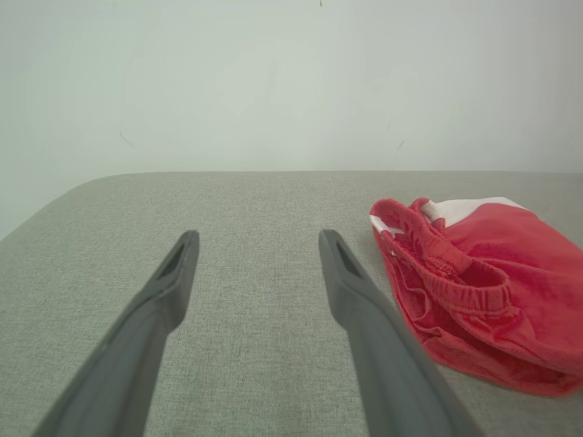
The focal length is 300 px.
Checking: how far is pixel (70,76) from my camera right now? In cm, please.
About 54.2 centimeters.

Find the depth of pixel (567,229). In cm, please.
I'd say 34.6 centimeters.

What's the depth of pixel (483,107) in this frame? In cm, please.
63.7 centimeters or so.

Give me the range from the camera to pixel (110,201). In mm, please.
385 millimeters.

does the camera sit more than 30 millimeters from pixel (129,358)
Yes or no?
yes

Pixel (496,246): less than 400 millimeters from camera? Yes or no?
yes

